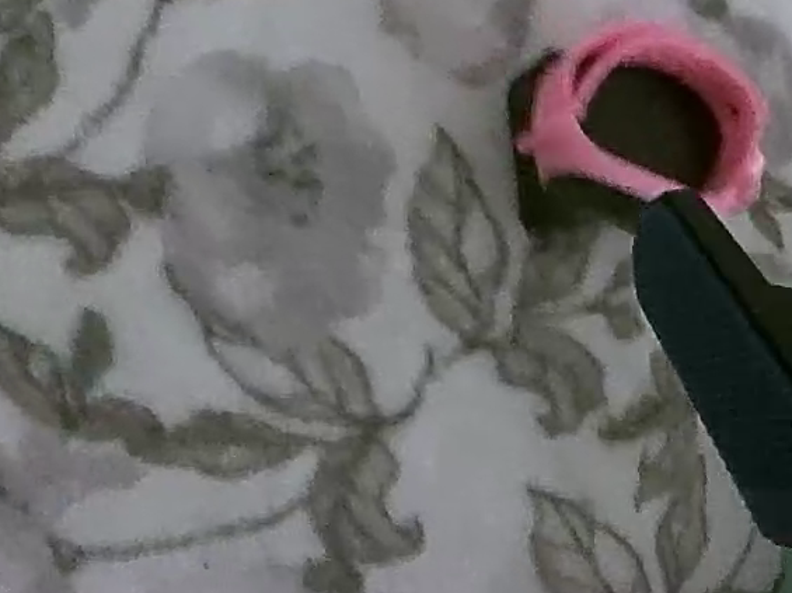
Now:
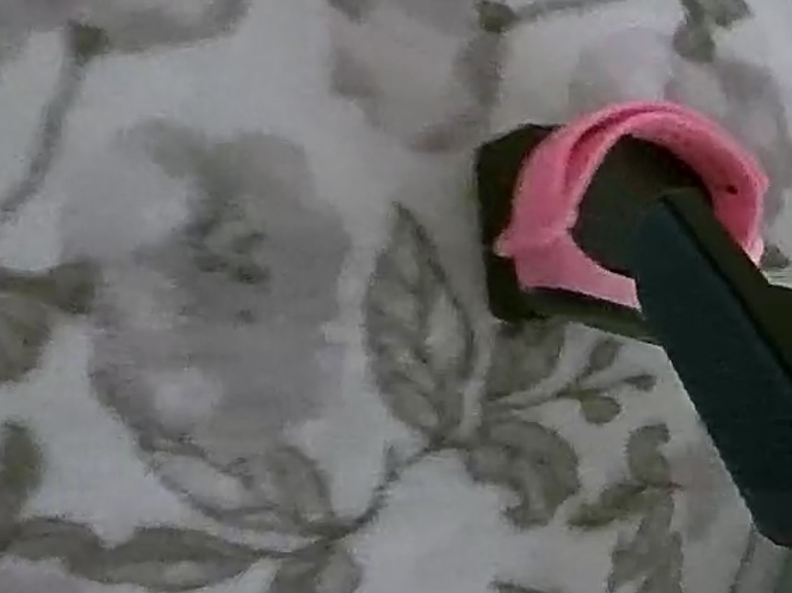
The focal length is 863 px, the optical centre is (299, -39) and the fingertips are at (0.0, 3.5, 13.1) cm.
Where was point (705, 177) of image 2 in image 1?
[709, 100]
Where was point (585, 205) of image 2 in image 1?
[598, 111]
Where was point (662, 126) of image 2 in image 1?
[667, 51]
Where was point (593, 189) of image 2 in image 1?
[604, 93]
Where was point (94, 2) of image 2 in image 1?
out of view
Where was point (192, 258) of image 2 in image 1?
[254, 168]
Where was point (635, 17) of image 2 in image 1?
out of view
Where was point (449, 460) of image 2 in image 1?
[483, 362]
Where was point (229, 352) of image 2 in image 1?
[284, 252]
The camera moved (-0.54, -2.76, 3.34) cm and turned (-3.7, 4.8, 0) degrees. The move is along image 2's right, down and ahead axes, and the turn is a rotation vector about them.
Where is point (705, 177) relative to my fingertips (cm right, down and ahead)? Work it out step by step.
Match in image 1: (709, 100)
Lens distortion: large, but it mostly cancels out here
Without the rotation = (709, 100) rotated by (3.7, -4.8, 0) degrees = (621, 39)
Shift in y = 39 - 177 = -138 px
Pixels from centre = 39 - (-39) = 78 px
Depth = (focal length × move down - pixels from centre × move ahead) / shift = (863 × (-2.76) - 78 × 3.34) / (-138) = (-2381.88 - 260.52) / (-138) = -2642.4 / (-138) = 19.1 cm
Right of the camera ≈ 10.0 cm
Down from the camera ≈ 5.3 cm
From the fingertips = (right, down, depth) - fingertips = (10.0, 5.3, 19.1) - (0.0, 3.5, 13.1) = (10.0, 1.8, 6.0) cm
Between the fingers? no
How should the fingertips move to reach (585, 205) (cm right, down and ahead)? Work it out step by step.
Match in image 1: (598, 111)
Lens distortion: large, but it mostly cancels out here
Without the rotation = (598, 111) rotated by (3.7, -4.8, 0) degrees = (517, 51)
Shift in y = 51 - 205 = -154 px
Pixels from centre = 51 - (-39) = 90 px
Depth = (focal length × move down - pixels from centre × move ahead) / shift = (863 × (-2.76) - 90 × 3.34) / (-154) = (-2381.88 - 300.6) / (-154) = -2682.48 / (-154) = 17.4 cm
Right of the camera ≈ 6.2 cm
Down from the camera ≈ 5.3 cm
From the fingertips = (right, down, depth) - fingertips = (6.2, 5.3, 17.4) - (0.0, 3.5, 13.1) = (6.2, 1.8, 4.3) cm
Between the fingers? no
